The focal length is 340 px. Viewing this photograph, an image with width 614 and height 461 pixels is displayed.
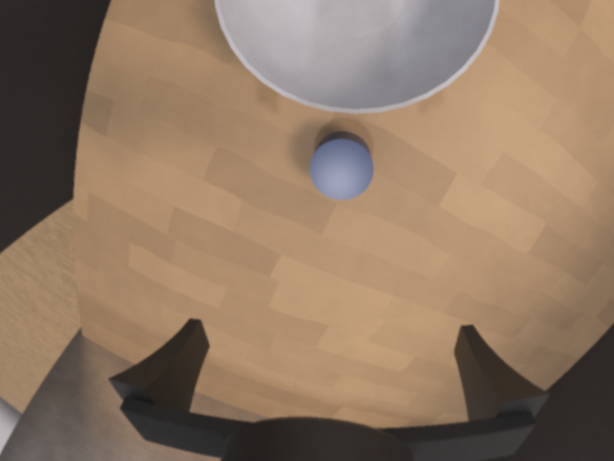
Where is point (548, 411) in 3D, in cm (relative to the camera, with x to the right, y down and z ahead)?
(38.9, 31.2, 39.8)

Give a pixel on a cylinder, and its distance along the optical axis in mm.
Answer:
(341,166), 258 mm

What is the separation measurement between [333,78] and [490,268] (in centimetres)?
25.4

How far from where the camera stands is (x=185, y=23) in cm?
24.4

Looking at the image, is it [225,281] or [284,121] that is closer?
[284,121]

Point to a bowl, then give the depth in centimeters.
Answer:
(357, 32), 23.1 centimeters

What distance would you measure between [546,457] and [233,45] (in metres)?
0.667

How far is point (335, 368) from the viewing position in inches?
16.44

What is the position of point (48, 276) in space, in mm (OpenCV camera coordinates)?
(-1290, 227, 1318)

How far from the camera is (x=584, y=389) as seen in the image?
13.76 inches

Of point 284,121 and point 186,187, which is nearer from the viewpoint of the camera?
point 284,121

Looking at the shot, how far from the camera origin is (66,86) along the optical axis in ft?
1.751

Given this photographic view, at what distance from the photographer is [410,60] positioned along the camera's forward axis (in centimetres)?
22.0

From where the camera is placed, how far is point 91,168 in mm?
320

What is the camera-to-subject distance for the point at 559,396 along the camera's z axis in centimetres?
38.9

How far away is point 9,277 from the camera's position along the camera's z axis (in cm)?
139.9

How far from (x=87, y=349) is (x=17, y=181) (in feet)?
1.194

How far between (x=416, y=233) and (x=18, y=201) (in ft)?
2.458

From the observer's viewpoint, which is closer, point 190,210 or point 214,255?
point 190,210
